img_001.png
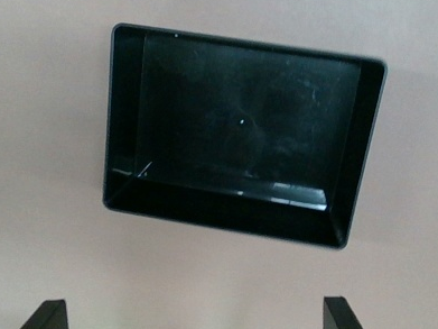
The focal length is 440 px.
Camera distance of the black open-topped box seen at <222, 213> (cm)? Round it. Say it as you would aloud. sixty-one centimetres
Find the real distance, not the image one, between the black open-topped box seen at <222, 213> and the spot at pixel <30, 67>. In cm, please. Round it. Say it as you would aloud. thirty-six centimetres
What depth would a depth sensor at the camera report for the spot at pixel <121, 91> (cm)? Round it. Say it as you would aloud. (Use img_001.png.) fifty-seven centimetres
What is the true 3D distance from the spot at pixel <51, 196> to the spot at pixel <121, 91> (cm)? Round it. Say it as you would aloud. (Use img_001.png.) twenty-five centimetres
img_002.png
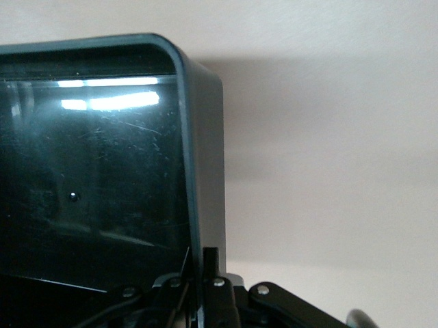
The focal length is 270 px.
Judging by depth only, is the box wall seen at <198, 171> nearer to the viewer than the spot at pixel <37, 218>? yes
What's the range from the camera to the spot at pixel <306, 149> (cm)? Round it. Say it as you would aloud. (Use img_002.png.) twenty-nine centimetres
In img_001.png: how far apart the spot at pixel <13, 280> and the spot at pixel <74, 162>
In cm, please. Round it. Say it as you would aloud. twenty-six centimetres
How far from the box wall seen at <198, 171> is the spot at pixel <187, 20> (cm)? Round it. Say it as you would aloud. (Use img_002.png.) twenty centimetres
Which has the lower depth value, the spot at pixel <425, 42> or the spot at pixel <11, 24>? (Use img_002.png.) the spot at pixel <425, 42>
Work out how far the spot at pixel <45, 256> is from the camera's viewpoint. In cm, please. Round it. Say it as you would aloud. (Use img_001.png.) seventy-five centimetres
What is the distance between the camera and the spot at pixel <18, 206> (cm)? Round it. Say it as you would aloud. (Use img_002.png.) twenty-eight centimetres
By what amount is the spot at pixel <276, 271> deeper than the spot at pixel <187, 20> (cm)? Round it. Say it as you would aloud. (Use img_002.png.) eleven centimetres
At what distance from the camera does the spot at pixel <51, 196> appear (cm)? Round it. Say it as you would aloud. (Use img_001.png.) seventy-one centimetres
